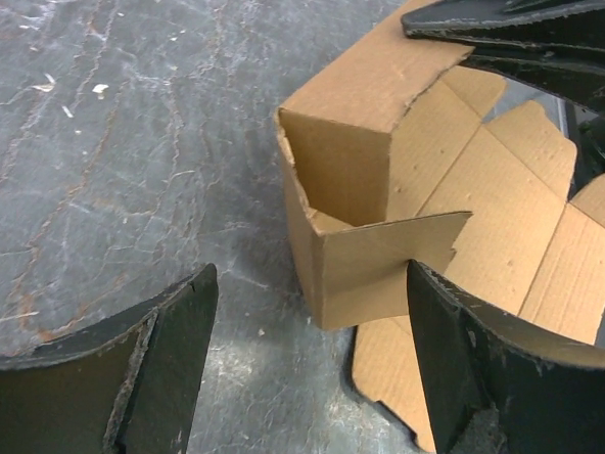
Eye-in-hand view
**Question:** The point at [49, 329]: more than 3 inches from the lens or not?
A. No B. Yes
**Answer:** B. Yes

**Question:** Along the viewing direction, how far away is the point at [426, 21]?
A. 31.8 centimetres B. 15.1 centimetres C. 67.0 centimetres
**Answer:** B. 15.1 centimetres

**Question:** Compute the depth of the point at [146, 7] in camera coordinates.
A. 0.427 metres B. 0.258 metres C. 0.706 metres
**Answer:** B. 0.258 metres

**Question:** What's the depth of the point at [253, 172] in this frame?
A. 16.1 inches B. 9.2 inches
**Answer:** B. 9.2 inches

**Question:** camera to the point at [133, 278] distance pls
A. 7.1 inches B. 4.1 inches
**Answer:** A. 7.1 inches

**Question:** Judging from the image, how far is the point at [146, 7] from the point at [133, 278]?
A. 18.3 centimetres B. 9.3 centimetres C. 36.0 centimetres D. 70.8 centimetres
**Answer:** A. 18.3 centimetres

